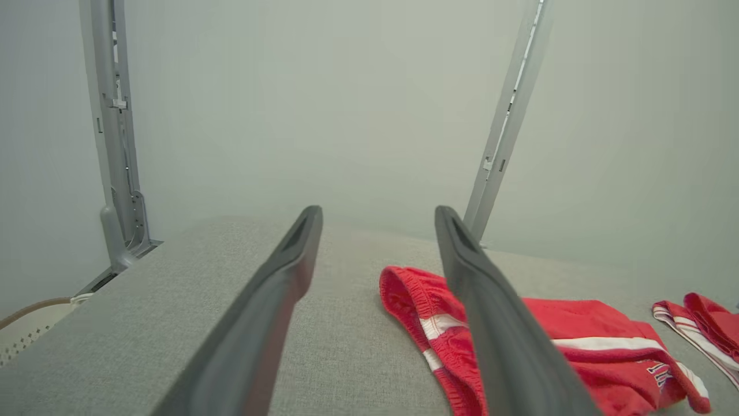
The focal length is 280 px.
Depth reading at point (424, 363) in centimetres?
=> 27.8 cm
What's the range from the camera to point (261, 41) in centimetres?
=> 67.8 cm
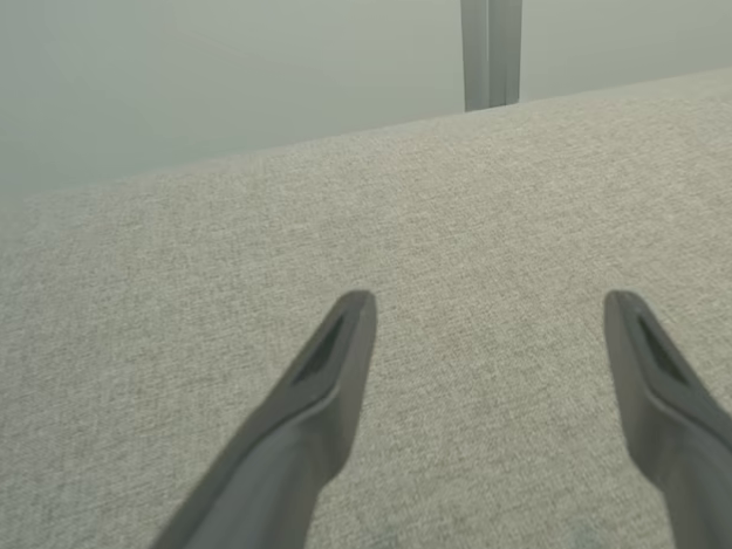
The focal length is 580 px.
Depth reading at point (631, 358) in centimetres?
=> 8.3 cm
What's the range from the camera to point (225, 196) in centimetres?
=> 29.4 cm
